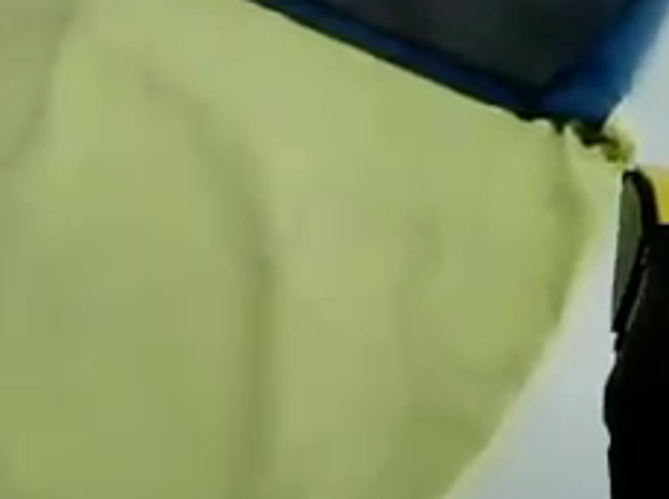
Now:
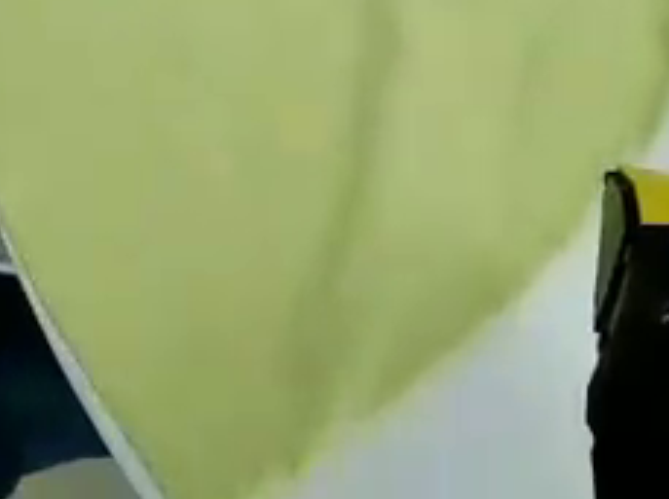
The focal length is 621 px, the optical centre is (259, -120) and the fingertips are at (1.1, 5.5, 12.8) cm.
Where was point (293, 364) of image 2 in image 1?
out of view
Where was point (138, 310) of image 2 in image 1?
out of view
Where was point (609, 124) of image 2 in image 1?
[513, 306]
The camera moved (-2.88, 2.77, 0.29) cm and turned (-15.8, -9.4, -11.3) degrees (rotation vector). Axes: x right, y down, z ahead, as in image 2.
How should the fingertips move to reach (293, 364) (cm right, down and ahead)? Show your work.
Same point in image 1: out of view, so can't triangulate
Depth ≈ 12.0 cm
Right of the camera ≈ 0.8 cm
Down from the camera ≈ 12.1 cm
From the fingertips = (right, down, depth) - fingertips = (0.8, 12.1, 12.0) - (1.1, 5.5, 12.8) = (-0.3, 6.6, -0.8) cm
Is that point where the fingertips would close? no
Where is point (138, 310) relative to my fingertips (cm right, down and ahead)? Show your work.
Same point in image 1: out of view, so can't triangulate
Depth ≈ 13.9 cm
Right of the camera ≈ -3.3 cm
Down from the camera ≈ 11.9 cm
From the fingertips = (right, down, depth) - fingertips = (-3.3, 11.9, 13.9) - (1.1, 5.5, 12.8) = (-4.4, 6.4, 1.1) cm
Is that point where the fingertips would close? no
